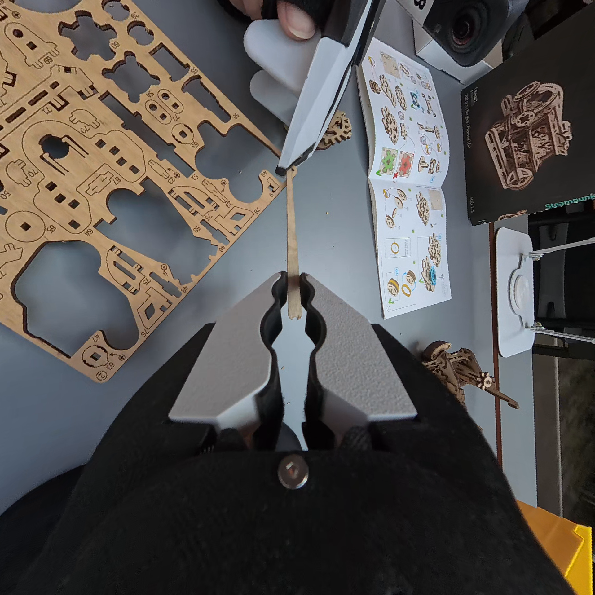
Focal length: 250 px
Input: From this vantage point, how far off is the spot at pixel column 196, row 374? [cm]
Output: Approx. 7.5 centimetres.
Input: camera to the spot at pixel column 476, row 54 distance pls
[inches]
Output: Approx. 6.8 inches.
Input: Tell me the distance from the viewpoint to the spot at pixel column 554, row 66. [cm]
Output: Approx. 28.5 centimetres.
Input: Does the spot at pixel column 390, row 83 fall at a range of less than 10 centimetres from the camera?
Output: No.
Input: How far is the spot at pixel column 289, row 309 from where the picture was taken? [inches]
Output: Approx. 5.9 inches.
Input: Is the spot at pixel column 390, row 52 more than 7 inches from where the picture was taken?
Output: Yes.
